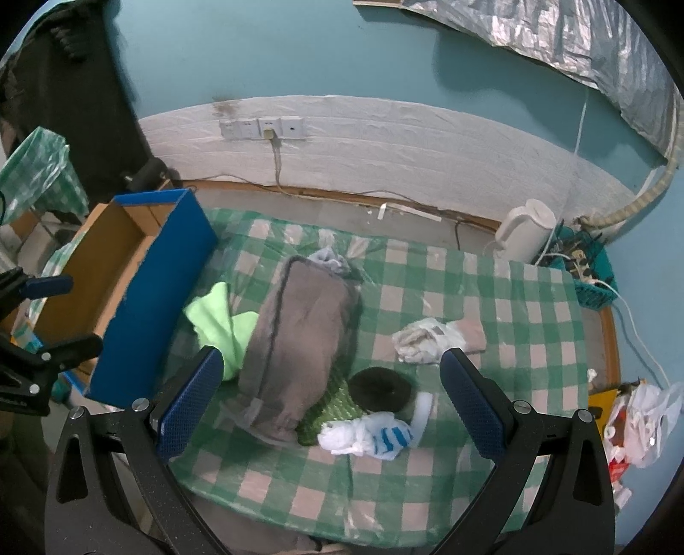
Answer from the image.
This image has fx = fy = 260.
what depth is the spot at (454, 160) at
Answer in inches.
~27.8 in
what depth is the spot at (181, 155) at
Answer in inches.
~38.1 in
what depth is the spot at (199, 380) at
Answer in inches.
~3.2 in
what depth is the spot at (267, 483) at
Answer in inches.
~8.4 in
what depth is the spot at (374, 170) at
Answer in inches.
~33.1 in
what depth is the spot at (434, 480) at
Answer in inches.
~8.4 in
